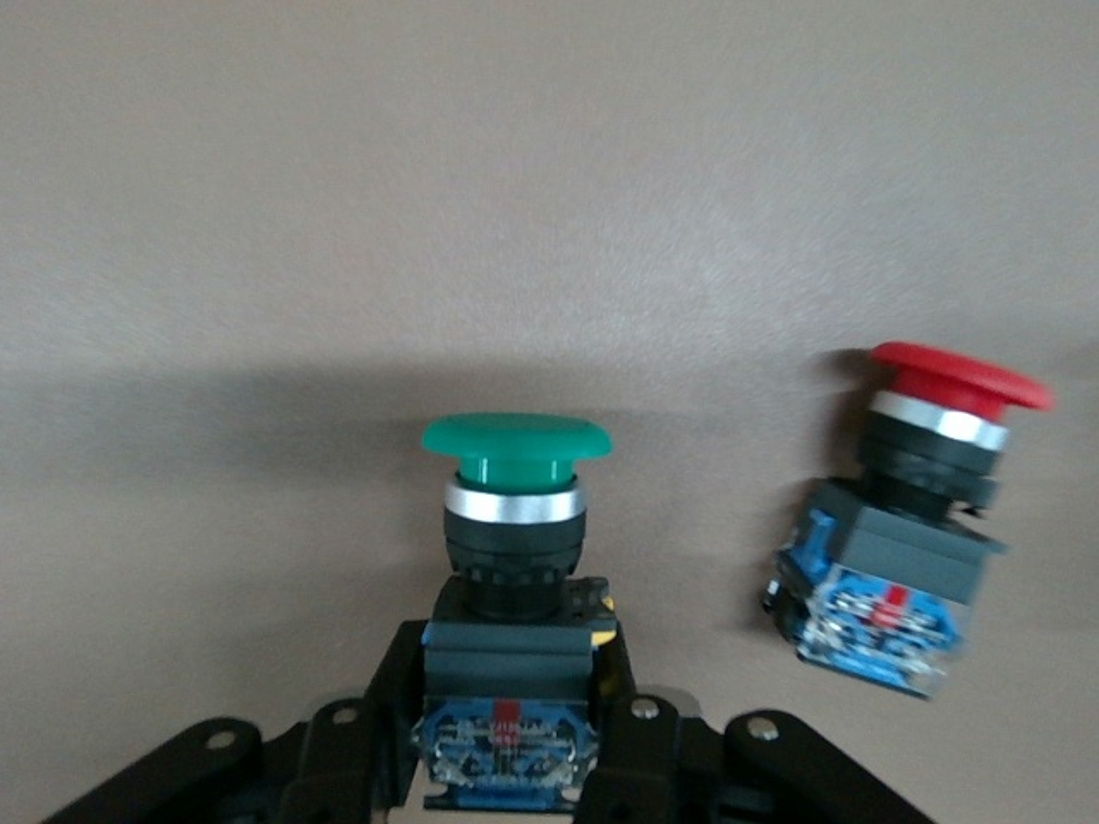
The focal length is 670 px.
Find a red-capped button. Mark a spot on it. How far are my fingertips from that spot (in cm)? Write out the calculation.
Where the fingertips would meet: at (509, 656), depth ~ 16.4 cm
Red-capped button: at (936, 376), depth ~ 14.7 cm
Ahead = object depth - fingertip depth = 14.7 - 16.4 = -1.7 cm
Right of the fingertips ~ 9.6 cm
Down from the fingertips ~ -6.8 cm
Distance = sqrt(ahead**2 + right**2 + down**2) = sqrt((-1.7)**2 + 9.6**2 + (-6.8)**2) = 11.9 cm
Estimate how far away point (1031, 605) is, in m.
0.18
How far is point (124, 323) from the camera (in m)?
0.17
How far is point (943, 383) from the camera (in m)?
0.15
